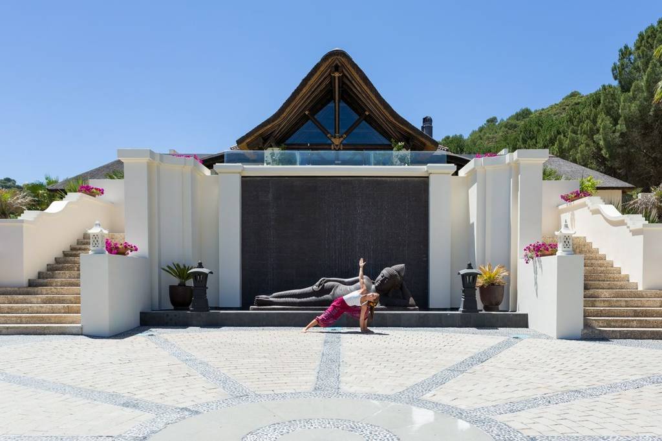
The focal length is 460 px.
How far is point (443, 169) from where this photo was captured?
11.1 meters

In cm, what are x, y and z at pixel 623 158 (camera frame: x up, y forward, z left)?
(343, 2533, -1624)

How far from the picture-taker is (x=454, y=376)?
5668 millimetres

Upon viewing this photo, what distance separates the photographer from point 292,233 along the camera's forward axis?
11.2 metres

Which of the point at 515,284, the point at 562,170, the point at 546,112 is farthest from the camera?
the point at 546,112

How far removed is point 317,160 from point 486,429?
8437 millimetres

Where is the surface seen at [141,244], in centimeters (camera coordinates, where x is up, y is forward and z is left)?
(-52, 999, 416)

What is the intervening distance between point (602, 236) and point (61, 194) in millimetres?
15950

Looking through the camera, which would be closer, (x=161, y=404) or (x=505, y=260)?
(x=161, y=404)

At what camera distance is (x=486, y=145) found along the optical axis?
43875mm

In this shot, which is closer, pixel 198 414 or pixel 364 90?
pixel 198 414

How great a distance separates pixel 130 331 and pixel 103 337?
0.72 m

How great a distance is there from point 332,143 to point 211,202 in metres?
8.28

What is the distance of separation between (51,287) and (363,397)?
8.22 m

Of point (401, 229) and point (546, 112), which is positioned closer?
point (401, 229)

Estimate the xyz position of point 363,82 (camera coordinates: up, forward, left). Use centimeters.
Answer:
(515, 1703, -122)

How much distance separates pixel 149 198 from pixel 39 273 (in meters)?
3.17

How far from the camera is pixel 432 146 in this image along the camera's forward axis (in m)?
18.8

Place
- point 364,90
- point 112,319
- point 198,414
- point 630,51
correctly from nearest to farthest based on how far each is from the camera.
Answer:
point 198,414, point 112,319, point 364,90, point 630,51

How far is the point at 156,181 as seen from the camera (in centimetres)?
1034

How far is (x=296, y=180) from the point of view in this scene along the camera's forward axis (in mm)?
11336

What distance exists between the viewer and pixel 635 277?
9.87 meters

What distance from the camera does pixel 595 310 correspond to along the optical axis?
8.98 m
